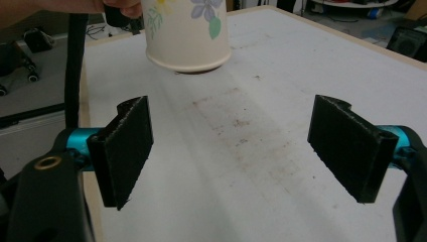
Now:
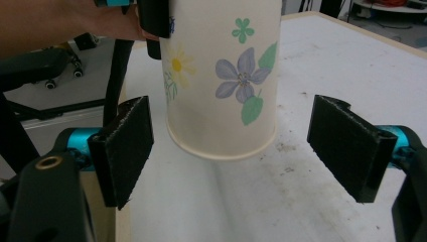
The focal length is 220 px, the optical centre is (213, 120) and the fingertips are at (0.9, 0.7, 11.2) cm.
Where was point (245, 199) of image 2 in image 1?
[205, 168]
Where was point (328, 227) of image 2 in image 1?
[275, 182]
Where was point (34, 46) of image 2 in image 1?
out of view
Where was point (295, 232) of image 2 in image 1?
[248, 189]
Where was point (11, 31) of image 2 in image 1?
out of view
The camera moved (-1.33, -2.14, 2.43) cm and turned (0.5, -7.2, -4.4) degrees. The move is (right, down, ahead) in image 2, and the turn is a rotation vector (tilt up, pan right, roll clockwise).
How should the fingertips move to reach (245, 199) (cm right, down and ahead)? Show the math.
In image 1: (205, 168)
Lens distortion: small
Without the rotation = (205, 168) rotated by (-0.5, 7.2, 4.4) degrees = (229, 170)
Parallax in y = 170 - 199 = -29 px
Pixels from centre = 170 - 120 = 50 px
Depth = (focal length * move down - pixels from centre * move ahead) / parallax = (220 * (-2.14) - 50 * 2.43) / (-29) = (-470.8 - 121.5) / (-29) = -592.3 / (-29) = 20.4 cm
Right of the camera = (x - centre x) * depth / focal length = (245 - 213) * 20.4 / 220 = 3.0 cm
Down from the camera = (y - centre y) * depth / focal length = (199 - 120) * 20.4 / 220 = 7.3 cm
Offset = (right, down, depth) - fingertips = (3.0, 7.3, 20.4) - (0.9, 0.7, 11.2) = (2.1, 6.6, 9.2) cm
If I closed now, would that point be between the fingertips? no
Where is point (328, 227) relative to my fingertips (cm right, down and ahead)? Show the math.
In image 1: (275, 182)
Lens distortion: small
Without the rotation = (275, 182) rotated by (-0.5, 7.2, 4.4) degrees = (301, 193)
Parallax in y = 193 - 227 = -34 px
Pixels from centre = 193 - 120 = 73 px
Depth = (focal length * move down - pixels from centre * move ahead) / parallax = (220 * (-2.14) - 73 * 2.43) / (-34) = (-470.8 - 177.39) / (-34) = -648.19 / (-34) = 19.1 cm
Right of the camera: about 10.2 cm
Down from the camera: about 9.4 cm
Offset = (right, down, depth) - fingertips = (10.2, 9.4, 19.1) - (0.9, 0.7, 11.2) = (9.3, 8.7, 7.9) cm
If I closed now, would that point be between the fingertips? no
